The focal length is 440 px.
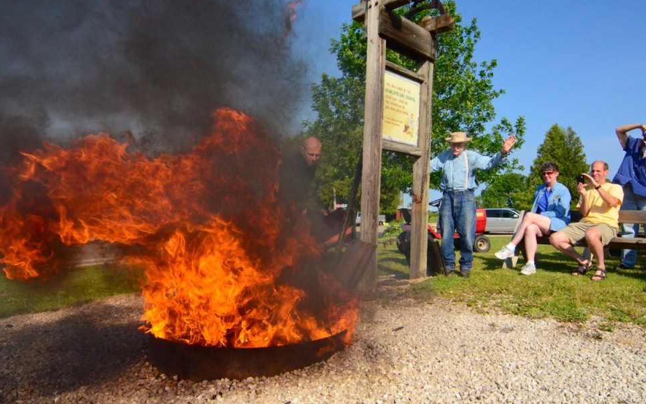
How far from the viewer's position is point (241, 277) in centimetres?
345

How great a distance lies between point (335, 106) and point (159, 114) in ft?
19.0

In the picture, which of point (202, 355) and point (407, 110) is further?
point (407, 110)

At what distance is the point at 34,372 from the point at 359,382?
2403mm

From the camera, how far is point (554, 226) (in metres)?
6.91

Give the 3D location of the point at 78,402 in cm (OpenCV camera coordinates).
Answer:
(-153, 126, 273)

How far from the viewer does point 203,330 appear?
3.25 m

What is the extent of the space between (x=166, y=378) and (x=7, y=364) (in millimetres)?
1409

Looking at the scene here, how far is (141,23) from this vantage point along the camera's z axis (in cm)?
456

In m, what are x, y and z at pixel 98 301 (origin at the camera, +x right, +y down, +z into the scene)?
(-2.80, 1.24, 5.42)

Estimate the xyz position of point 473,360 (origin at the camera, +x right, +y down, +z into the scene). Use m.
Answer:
(1.14, 1.21, 3.33)

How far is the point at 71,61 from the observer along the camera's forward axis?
419cm

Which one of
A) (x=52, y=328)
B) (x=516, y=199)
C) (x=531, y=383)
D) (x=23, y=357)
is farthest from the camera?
(x=516, y=199)

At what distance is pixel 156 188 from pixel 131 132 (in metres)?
0.99

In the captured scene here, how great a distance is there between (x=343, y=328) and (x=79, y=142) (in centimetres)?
286

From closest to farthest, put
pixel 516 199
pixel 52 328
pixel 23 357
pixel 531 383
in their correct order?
pixel 531 383 < pixel 23 357 < pixel 52 328 < pixel 516 199

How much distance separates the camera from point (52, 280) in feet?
14.0

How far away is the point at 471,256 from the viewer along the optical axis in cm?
655

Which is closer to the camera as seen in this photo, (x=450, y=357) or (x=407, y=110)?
(x=450, y=357)

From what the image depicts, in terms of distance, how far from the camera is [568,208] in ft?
23.0

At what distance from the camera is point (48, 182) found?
3.68m

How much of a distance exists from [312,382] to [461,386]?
984 mm
